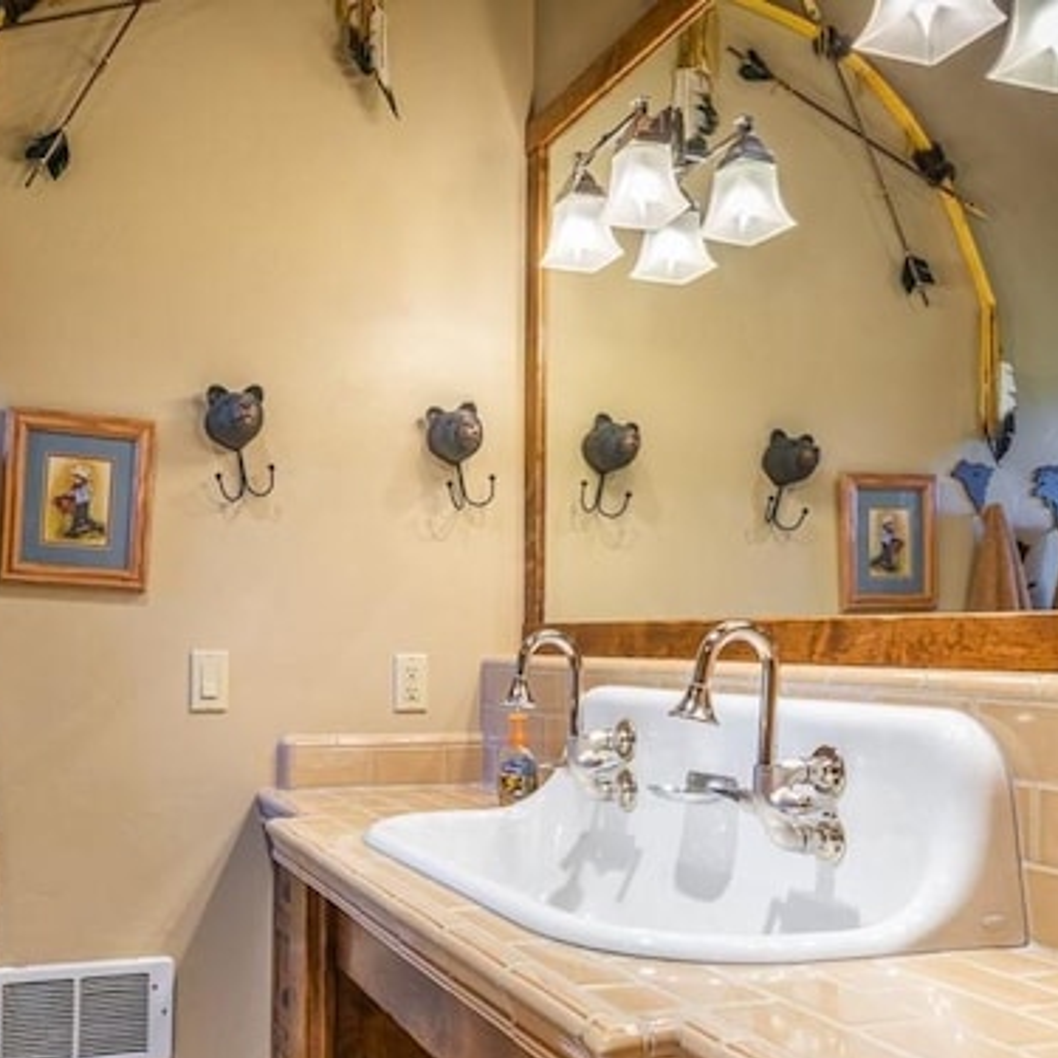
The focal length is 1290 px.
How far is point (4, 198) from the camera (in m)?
1.62
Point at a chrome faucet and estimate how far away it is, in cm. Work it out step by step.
Pixel: (774, 777)
Endpoints: (706, 636), (830, 861)
Apparent span = √((830 - 706)² + (861 - 636)²) = 257 px
True span ≈ 21.7 cm
Distance from the camera = focal length · true span / apparent span = 1290 · 21.7 / 257 = 108.9 cm
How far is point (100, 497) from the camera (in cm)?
162.9
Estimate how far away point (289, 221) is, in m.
1.76
